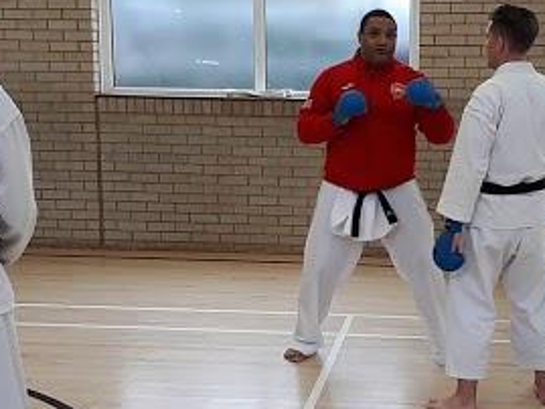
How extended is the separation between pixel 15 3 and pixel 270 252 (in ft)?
9.06

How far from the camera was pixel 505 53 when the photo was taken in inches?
148

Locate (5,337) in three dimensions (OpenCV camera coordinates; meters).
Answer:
(-0.61, 0.30, 2.23)

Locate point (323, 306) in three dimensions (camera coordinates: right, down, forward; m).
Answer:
(0.25, 0.50, 4.67)

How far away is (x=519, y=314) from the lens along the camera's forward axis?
13.0 ft

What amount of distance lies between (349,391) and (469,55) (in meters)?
3.58

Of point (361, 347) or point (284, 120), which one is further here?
point (284, 120)

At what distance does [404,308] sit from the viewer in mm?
5765

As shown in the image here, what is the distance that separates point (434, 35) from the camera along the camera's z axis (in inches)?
278

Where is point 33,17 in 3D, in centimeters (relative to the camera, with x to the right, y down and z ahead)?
(-184, -145, 766)

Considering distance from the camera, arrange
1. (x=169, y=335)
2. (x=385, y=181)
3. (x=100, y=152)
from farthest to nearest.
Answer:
(x=100, y=152) > (x=169, y=335) > (x=385, y=181)

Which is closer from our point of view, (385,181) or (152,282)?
(385,181)

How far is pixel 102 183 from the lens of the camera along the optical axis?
773 cm

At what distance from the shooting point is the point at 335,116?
4.29 meters

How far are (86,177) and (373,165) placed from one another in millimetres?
3903

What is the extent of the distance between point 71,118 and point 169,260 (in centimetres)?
140

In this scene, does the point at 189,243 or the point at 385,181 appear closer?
the point at 385,181

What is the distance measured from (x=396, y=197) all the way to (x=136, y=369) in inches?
58.0

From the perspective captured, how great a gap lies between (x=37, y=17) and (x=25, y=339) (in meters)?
3.34

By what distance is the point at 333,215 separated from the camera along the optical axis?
441 cm

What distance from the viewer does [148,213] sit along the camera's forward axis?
7702 mm

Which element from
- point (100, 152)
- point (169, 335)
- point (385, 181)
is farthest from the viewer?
point (100, 152)

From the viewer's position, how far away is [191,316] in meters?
5.56
